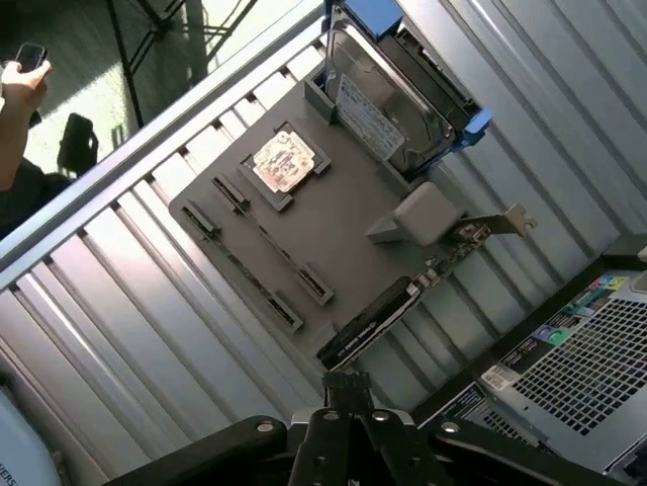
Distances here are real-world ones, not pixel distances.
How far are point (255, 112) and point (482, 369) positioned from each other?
0.312 metres

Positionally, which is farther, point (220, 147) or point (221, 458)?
point (220, 147)

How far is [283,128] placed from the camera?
1.157 feet

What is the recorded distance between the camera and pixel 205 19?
3.943 feet

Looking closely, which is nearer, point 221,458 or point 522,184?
point 221,458

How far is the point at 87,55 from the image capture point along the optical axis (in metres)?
1.191

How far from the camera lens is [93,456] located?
36.2cm

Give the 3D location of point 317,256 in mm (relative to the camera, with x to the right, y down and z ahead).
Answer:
(-4, 8, 360)

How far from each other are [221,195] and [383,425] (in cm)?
27.2

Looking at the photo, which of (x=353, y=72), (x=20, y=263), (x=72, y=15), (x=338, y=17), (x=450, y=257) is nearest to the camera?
(x=338, y=17)

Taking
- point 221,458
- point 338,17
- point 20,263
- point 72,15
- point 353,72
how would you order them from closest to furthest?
1. point 221,458
2. point 338,17
3. point 353,72
4. point 20,263
5. point 72,15

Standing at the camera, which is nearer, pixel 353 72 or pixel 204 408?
pixel 353 72

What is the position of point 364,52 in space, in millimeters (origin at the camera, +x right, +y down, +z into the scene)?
(23, -109, 221)

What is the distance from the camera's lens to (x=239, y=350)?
366mm

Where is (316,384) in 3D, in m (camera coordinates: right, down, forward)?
(-0.005, 0.126, 0.367)

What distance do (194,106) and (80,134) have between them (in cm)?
104.3

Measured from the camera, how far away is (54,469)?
331 mm

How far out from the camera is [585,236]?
14.77 inches

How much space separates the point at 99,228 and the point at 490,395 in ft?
1.241

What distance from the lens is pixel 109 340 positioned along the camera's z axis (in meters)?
0.364

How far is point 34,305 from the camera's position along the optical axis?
1.191 ft

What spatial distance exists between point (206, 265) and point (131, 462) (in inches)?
7.63

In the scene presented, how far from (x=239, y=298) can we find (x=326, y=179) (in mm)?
134
